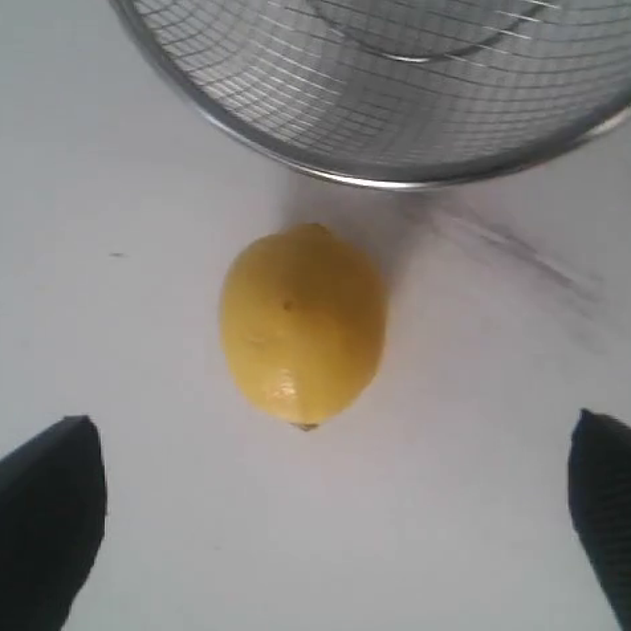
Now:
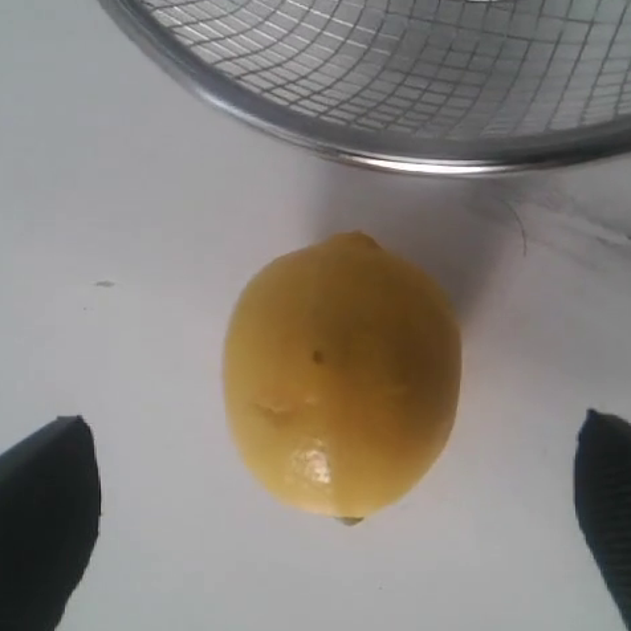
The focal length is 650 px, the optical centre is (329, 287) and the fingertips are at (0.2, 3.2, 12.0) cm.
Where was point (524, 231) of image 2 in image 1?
[434, 229]
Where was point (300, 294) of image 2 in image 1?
[274, 264]
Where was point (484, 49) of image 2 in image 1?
[407, 97]
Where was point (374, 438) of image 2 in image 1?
[325, 362]
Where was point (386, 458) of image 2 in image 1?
[335, 377]
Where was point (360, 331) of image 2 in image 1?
[317, 289]
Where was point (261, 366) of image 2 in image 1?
[246, 311]
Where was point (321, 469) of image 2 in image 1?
[288, 383]
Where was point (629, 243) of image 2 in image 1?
[505, 241]
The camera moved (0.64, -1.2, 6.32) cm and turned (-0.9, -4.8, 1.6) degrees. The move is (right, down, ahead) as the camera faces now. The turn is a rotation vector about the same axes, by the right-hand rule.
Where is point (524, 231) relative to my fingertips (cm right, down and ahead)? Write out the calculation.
Same point in image 1: (434, 229)
Lens distortion: small
With the camera's turn undone = (434, 229) rotated by (0.9, 4.8, -1.6) degrees = (489, 214)
Disparity in x = 489 - 524 = -35 px
Pixels from centre = 489 - 329 = 160 px
Depth = (focal length * move right - pixels from centre * move ahead) / disparity = (650 * 0.64 - 160 * 6.32) / (-35) = (416 - 1011.2) / (-35) = -595.2 / (-35) = 17.0 cm
Right of the camera = (x - centre x) * depth / focal length = (524 - 329) * 17.0 / 650 = 5.1 cm
Down from the camera = (y - centre y) * depth / focal length = (231 - 287) * 17.0 / 650 = -1.5 cm
Offset = (right, down, depth) - fingertips = (5.1, -1.5, 17.0) - (0.2, 3.2, 12.0) = (4.9, -4.7, 5.0) cm
Between the fingers? no
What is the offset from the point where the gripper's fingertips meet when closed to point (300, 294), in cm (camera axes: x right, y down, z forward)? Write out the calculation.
Same point in image 1: (274, 264)
Lens distortion: small
With the camera's turn undone = (274, 264) rotated by (0.9, 4.8, -1.6) degrees = (328, 255)
Disparity in y = 255 - 294 = -39 px
Pixels from centre = 255 - 287 = -32 px
Depth = (focal length * move down - pixels from centre * move ahead) / disparity = (650 * (-1.2) - (-32) * 6.32) / (-39) = (-780 - (-202.24)) / (-39) = -577.76 / (-39) = 14.8 cm
Right of the camera = (x - centre x) * depth / focal length = (300 - 329) * 14.8 / 650 = -0.7 cm
Down from the camera = (y - centre y) * depth / focal length = (294 - 287) * 14.8 / 650 = 0.2 cm
Offset = (right, down, depth) - fingertips = (-0.7, 0.2, 14.8) - (0.2, 3.2, 12.0) = (-0.9, -3.0, 2.8) cm
Between the fingers? no
